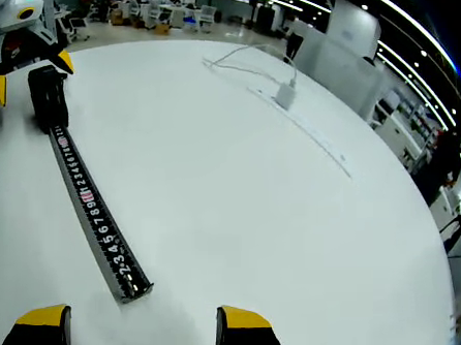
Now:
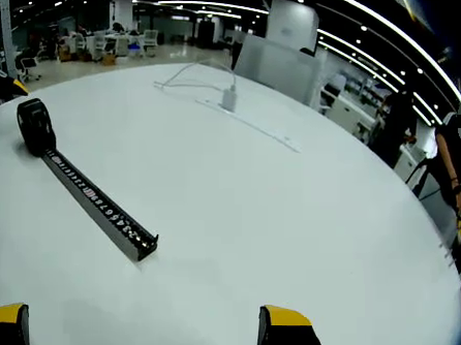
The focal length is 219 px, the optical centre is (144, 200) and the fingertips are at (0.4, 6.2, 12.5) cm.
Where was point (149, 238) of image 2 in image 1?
[143, 281]
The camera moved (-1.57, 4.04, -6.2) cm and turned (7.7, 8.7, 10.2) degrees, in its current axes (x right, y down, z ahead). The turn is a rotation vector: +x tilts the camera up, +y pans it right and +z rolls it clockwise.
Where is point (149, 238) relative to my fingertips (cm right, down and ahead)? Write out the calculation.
Same point in image 1: (143, 281)
Lens distortion: small
Without the rotation = (143, 281) rotated by (-7.7, -8.7, -10.2) degrees = (127, 319)
Disparity in y = 319 - 238 = 81 px
Pixels from centre = 319 - 200 = 119 px
Depth = (focal length × move down - pixels from centre × move ahead) / disparity = (219 × 4.04 - 119 × (-6.2)) / 81 = (884.76 - (-737.8)) / 81 = 1622.56 / 81 = 20.0 cm
Right of the camera = (x - centre x) × depth / focal length = (149 - 144) × 20.0 / 219 = 0.5 cm
Down from the camera = (y - centre y) × depth / focal length = (238 - 200) × 20.0 / 219 = 3.5 cm
Offset = (right, down, depth) - fingertips = (0.5, 3.5, 20.0) - (0.4, 6.2, 12.5) = (0.1, -2.7, 7.5) cm
Would the fingertips close on that exact spot? no
